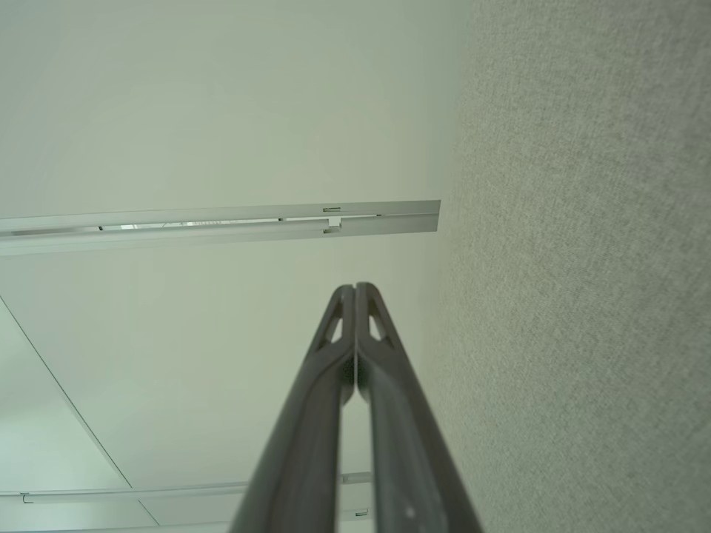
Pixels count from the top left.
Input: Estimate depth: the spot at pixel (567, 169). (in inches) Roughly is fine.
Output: 7 in
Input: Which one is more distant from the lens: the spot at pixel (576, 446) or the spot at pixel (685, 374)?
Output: the spot at pixel (576, 446)
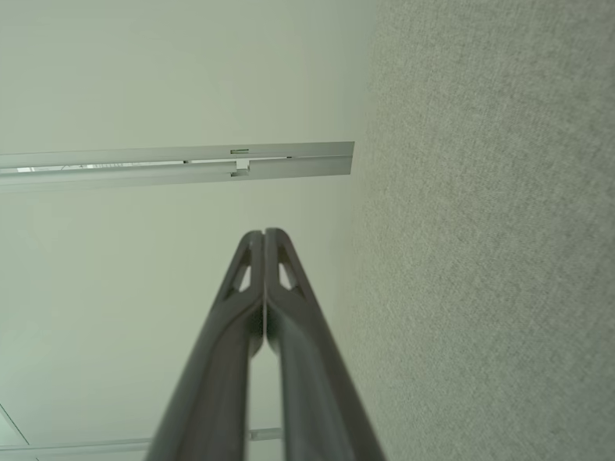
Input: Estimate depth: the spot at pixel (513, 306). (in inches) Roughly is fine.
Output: 7 in
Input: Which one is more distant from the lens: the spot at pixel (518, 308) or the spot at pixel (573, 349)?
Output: the spot at pixel (518, 308)
